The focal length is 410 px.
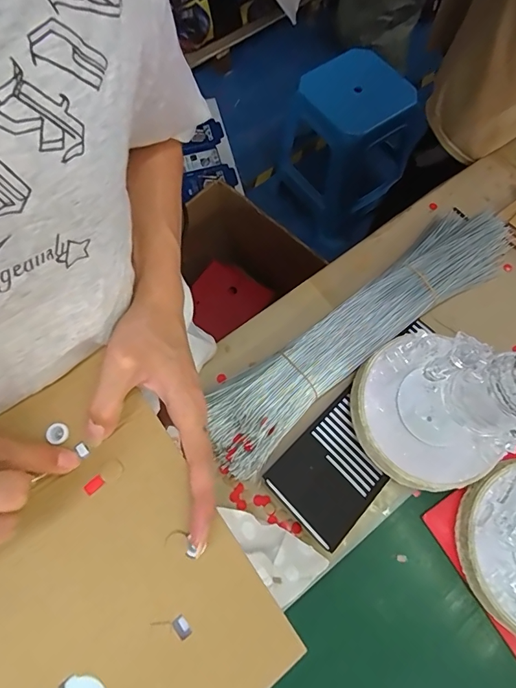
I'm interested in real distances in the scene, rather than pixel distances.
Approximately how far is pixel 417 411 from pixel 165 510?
39.7 cm

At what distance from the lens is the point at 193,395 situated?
0.911ft

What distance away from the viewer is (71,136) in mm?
173

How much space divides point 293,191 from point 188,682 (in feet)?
4.873

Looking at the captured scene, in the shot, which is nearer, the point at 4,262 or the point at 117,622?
the point at 4,262

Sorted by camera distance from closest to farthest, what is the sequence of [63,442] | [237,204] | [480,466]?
[63,442]
[480,466]
[237,204]

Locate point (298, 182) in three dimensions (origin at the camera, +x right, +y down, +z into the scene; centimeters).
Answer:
(15.2, -59.6, 147.9)

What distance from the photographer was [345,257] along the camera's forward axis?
698 mm

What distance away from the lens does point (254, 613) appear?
0.799 feet

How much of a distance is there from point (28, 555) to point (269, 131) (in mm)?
1837

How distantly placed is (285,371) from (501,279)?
0.410 metres

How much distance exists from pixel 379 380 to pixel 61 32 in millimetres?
509

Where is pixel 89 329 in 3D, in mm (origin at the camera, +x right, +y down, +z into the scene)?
(-101, -9, 256)

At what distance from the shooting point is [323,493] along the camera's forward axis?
55.7cm

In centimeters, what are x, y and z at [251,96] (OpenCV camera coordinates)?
(-2.8, -112.7, 181.0)

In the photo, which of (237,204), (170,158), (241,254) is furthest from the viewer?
(241,254)

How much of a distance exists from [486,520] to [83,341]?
51.0 cm

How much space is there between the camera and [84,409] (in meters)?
0.278

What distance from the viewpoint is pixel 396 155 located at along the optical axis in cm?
138.7

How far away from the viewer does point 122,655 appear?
0.241 metres

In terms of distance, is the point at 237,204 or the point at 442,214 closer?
the point at 442,214

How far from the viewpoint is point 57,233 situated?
0.633 ft

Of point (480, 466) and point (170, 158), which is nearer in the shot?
point (170, 158)
